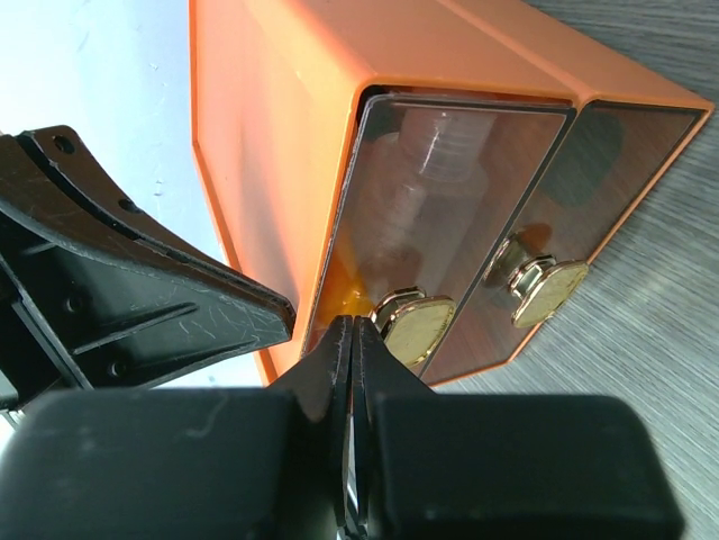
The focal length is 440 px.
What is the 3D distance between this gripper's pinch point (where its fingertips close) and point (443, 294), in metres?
0.04

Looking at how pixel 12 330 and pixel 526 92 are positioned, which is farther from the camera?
pixel 12 330

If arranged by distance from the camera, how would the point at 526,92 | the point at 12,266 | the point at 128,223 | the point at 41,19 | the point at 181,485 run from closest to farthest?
the point at 181,485 → the point at 526,92 → the point at 12,266 → the point at 128,223 → the point at 41,19

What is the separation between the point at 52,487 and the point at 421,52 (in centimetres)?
11.7

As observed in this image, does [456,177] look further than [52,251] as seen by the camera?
No

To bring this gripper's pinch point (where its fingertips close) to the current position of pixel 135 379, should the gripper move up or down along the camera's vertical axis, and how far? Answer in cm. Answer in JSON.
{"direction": "down", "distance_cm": 2.5}

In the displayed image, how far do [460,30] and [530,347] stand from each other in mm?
176

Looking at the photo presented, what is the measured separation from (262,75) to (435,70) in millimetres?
76

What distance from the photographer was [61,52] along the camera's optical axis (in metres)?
0.37

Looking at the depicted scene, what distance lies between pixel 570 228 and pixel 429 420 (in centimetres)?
16.3

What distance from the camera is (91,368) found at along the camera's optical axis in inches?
6.23

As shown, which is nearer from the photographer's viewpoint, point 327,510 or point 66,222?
point 327,510

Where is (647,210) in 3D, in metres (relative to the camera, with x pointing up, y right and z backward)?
(0.025, 0.120, -0.183)

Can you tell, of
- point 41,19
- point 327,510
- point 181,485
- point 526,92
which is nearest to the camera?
point 181,485

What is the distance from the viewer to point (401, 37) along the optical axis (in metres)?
0.12

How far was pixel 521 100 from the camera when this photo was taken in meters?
0.12

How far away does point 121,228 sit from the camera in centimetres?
15.8

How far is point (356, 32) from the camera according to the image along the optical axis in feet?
0.38

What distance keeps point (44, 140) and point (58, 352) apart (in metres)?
0.07

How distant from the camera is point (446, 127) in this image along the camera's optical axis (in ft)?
0.36

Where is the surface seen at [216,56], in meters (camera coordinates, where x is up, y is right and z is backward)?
(0.109, -0.074, -0.223)

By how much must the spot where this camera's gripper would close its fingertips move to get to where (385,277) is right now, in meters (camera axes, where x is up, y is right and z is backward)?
(0.015, 0.011, 0.003)

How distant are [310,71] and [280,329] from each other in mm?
90

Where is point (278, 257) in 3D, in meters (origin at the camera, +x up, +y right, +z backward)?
(0.005, -0.032, -0.169)

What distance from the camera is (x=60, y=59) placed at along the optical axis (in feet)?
1.23

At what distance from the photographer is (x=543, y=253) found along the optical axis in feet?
0.59

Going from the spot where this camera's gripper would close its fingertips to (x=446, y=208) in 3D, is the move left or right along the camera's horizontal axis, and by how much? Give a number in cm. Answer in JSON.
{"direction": "right", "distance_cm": 2.9}
